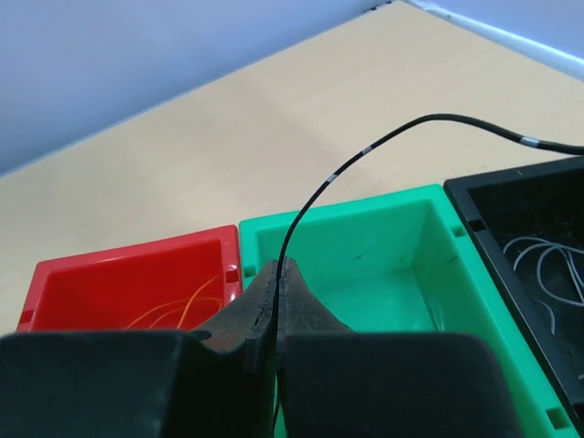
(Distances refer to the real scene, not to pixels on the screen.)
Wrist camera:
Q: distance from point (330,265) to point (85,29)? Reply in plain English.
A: Roughly 14.7 inches.
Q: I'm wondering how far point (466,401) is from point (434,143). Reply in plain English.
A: My estimate is 13.5 inches.
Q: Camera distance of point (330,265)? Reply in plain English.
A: 9.6 inches or so.
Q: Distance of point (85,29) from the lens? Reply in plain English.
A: Estimated at 15.2 inches.
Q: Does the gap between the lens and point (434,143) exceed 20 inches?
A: no
